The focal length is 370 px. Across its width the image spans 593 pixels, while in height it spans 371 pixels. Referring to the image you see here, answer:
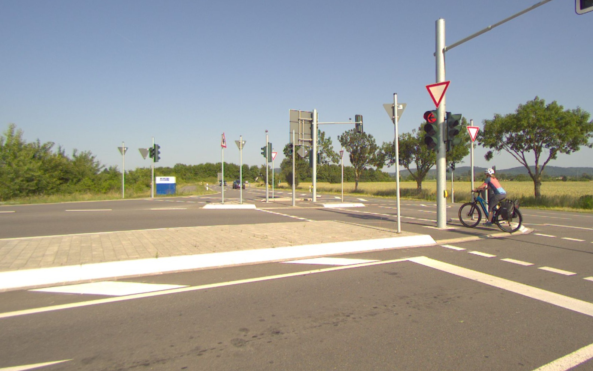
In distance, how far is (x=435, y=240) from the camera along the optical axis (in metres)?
8.38

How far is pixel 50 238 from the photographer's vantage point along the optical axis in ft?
23.1

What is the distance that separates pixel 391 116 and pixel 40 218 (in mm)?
10149

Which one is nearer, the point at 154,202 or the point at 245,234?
the point at 245,234

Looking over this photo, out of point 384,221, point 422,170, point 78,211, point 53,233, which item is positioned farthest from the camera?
point 422,170

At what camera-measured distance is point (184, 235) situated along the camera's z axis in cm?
768

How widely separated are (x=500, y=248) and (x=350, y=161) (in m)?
54.2

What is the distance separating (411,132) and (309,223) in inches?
1586

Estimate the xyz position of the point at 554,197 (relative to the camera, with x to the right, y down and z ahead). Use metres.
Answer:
(22.27, 0.95, 31.35)

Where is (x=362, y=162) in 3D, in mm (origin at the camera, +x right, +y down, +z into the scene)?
(10378, -3443, 57611)

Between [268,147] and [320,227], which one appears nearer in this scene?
[320,227]

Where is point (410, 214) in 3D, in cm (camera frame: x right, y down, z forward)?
(447, 109, 1444)

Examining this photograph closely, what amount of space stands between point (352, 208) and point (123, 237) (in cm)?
1198

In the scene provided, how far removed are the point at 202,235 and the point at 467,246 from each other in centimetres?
561

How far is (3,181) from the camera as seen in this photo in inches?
1097

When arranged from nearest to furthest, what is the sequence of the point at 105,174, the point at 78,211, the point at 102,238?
the point at 102,238 → the point at 78,211 → the point at 105,174

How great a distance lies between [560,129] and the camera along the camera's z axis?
30117mm

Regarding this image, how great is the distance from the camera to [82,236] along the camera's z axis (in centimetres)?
738

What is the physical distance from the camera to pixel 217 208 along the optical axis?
51.6ft

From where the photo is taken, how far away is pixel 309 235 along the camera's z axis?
7899mm

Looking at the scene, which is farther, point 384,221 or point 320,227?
point 384,221

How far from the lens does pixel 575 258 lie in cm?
671

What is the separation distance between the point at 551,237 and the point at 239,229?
762 centimetres
